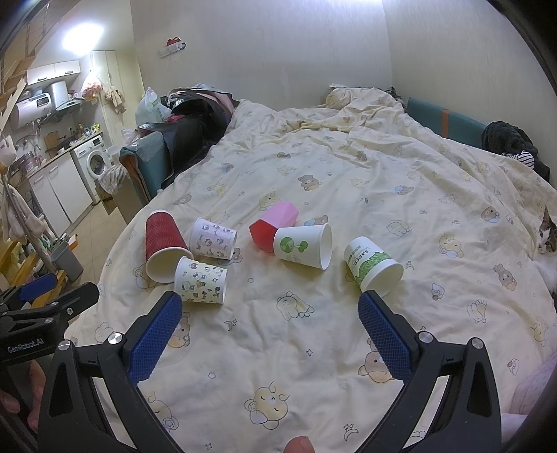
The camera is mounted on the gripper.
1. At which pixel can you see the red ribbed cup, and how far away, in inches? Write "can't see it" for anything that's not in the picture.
column 163, row 244, 12.4in
